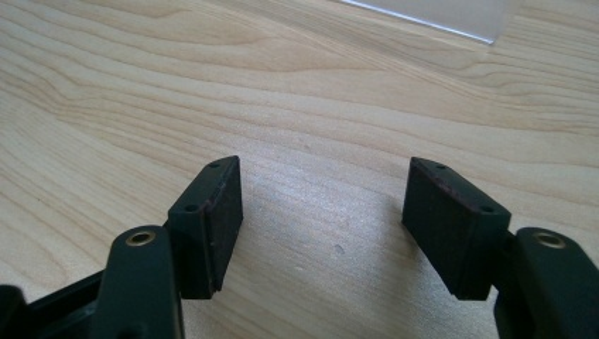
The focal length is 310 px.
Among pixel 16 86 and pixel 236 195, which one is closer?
pixel 236 195

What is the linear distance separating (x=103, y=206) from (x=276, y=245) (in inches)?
2.49

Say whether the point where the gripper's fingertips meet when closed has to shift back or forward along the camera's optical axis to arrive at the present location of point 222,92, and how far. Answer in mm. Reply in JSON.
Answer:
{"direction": "forward", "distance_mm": 23}

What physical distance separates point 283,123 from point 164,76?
0.202 feet

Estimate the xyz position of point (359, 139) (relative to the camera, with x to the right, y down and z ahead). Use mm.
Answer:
(24, -12, 123)

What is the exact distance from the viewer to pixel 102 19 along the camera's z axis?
0.161 meters

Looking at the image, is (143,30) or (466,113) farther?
(143,30)

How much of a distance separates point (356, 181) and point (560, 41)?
5.30 inches

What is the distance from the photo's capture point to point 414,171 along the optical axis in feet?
0.277

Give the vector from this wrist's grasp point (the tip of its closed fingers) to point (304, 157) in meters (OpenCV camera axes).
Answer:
(-0.007, -0.011, 0.007)

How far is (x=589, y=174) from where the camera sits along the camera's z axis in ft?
0.380

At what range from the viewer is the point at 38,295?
0.093 m

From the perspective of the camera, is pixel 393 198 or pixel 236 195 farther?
pixel 393 198

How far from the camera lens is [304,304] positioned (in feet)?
0.305

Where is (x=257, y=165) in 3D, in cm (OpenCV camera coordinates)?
(-1.6, -0.1, 11.7)

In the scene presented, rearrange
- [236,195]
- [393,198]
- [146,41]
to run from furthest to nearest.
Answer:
[146,41], [393,198], [236,195]

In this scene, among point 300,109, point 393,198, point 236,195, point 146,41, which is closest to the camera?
point 236,195

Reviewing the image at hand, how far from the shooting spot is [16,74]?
0.141 metres

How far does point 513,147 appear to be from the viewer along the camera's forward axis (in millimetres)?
122

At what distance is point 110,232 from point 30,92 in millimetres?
84

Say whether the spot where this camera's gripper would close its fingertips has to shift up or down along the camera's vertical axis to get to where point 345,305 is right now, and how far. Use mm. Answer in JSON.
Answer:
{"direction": "down", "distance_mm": 35}

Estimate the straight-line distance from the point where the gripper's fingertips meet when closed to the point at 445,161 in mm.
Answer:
49

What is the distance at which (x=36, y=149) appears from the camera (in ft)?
0.395

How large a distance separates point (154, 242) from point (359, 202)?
7.0 cm

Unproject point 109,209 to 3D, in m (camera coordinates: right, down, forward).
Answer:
(-0.067, 0.014, 0.108)

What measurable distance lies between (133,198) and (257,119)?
56 millimetres

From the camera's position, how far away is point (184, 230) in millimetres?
65
